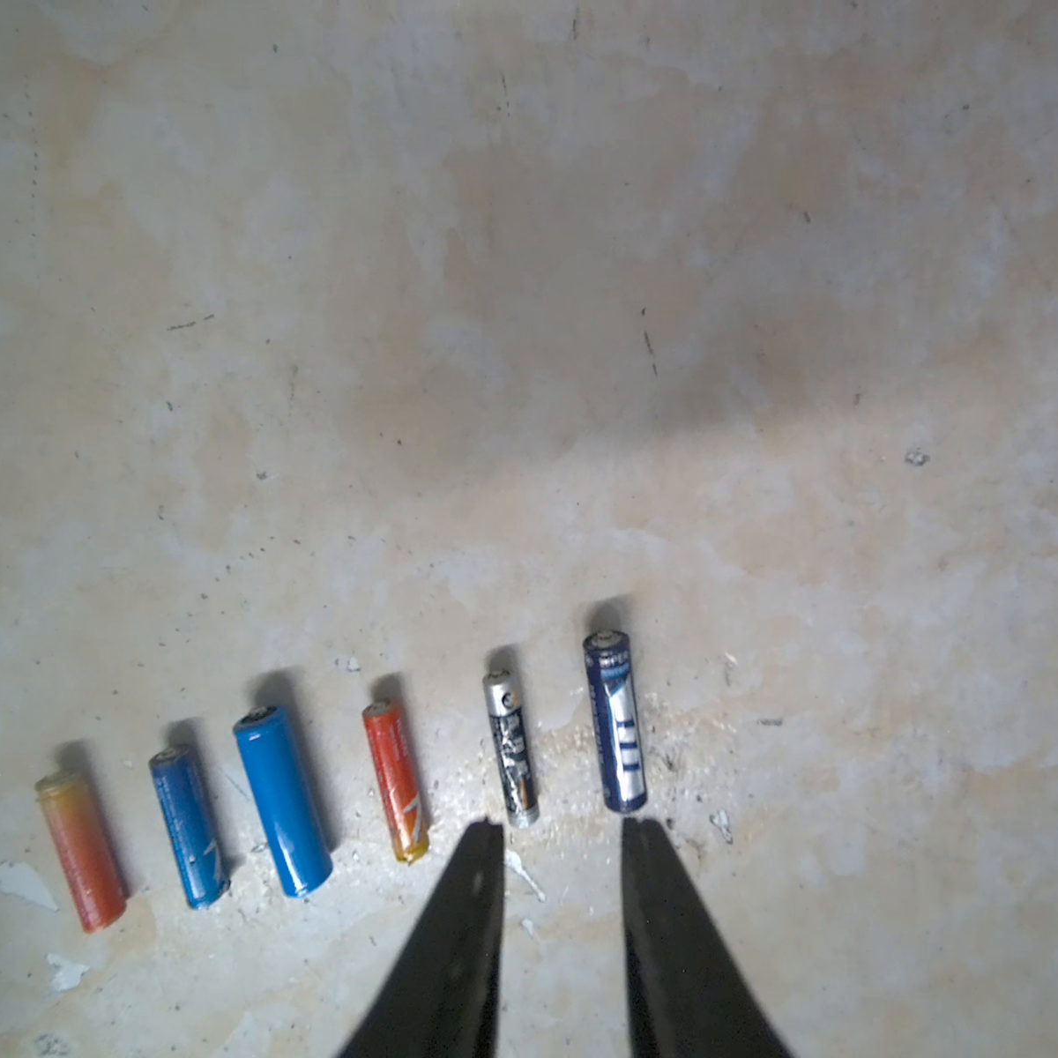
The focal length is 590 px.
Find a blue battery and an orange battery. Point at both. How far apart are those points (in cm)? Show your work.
Blue battery: at (264, 729), depth ~ 16.1 cm
Orange battery: at (64, 791), depth ~ 16.2 cm
Difference across the image ~ 5.8 cm
Depth difference = 16.2 - 16.1 = 0.1 cm
Total distance = sqrt(difference across the image**2 + depth difference**2) = sqrt(5.8**2 + 0.1**2) = 5.8 cm
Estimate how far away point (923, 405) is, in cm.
17.6
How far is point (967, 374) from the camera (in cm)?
17.6
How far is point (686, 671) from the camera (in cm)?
18.0
